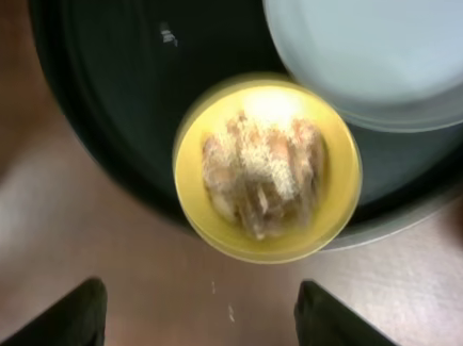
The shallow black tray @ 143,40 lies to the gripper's left.
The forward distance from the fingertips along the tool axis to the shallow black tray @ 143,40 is 0.216 meters.
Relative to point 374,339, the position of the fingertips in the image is higher.
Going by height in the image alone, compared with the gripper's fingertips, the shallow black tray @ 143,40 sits higher.
